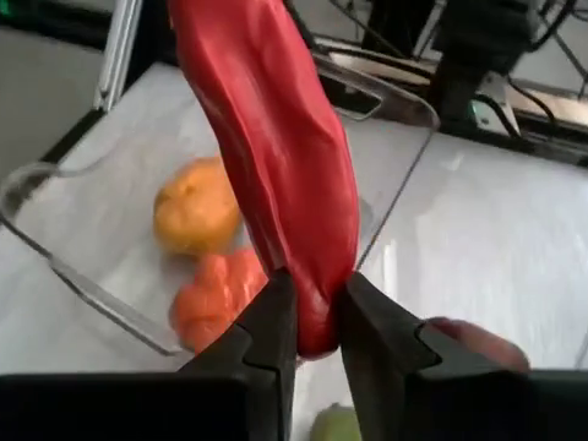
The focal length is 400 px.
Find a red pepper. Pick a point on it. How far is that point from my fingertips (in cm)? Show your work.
Where the fingertips would meet: at (316, 290), depth ≈ 10.9 cm
Red pepper: at (246, 63), depth ≈ 11.1 cm
Ahead = object depth - fingertip depth = 11.1 - 10.9 = 0.2 cm
Right of the fingertips ≈ -1.9 cm
Down from the fingertips ≈ -6.3 cm
Total distance = √(ahead² + right² + down²) = √(0.2² + (-1.9)² + (-6.3)²) = 6.6 cm
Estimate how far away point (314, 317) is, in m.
0.10
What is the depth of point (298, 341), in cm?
9.9
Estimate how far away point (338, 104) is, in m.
0.47
